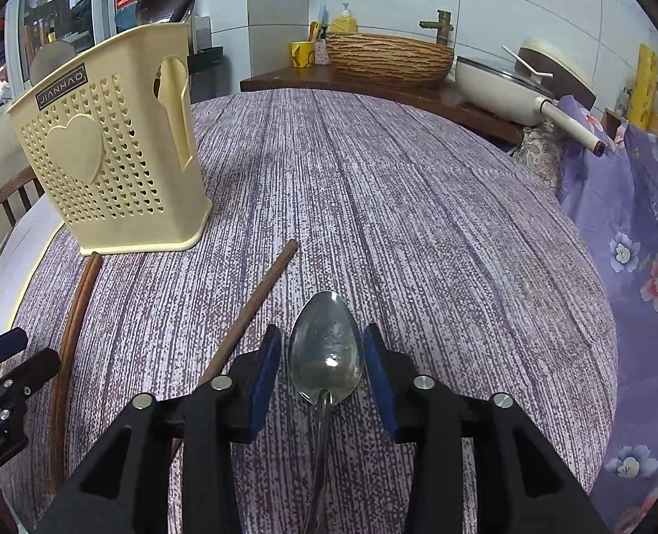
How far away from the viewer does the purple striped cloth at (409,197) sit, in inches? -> 9.1
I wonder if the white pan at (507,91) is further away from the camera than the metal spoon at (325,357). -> yes
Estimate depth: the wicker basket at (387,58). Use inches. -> 20.0
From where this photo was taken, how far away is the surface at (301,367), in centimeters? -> 11.7
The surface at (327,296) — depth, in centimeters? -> 13.8
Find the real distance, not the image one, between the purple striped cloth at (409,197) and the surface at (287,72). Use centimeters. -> 75.1
